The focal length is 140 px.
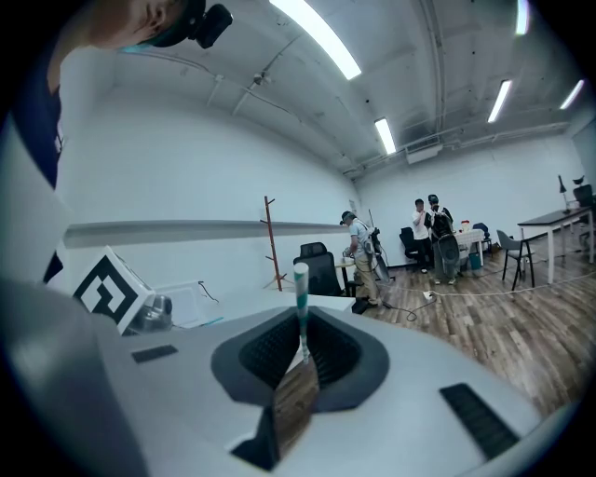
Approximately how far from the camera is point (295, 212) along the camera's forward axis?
1.992m

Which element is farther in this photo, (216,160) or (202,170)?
(216,160)

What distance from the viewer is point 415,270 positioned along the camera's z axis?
2.869 meters

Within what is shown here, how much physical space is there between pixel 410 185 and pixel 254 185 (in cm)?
399.2

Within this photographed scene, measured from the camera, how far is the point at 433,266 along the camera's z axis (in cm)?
250.8

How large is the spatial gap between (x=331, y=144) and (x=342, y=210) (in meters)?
1.440

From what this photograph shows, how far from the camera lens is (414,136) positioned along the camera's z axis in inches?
100.59

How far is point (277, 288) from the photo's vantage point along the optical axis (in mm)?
1435

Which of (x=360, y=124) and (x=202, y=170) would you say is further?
(x=360, y=124)

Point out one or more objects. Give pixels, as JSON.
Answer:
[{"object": "white-and-teal striped straw", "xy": [301, 293]}]

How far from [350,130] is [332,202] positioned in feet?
5.186

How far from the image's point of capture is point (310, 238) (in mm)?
2332

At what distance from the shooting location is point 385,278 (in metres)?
1.966

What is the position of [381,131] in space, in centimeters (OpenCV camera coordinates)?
(135.6, -183.3, 193.3)

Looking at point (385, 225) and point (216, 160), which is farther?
point (385, 225)

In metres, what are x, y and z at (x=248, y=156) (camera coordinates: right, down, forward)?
(-0.688, -0.991, 1.544)

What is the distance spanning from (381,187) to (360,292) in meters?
3.076

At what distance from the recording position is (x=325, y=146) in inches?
103.80
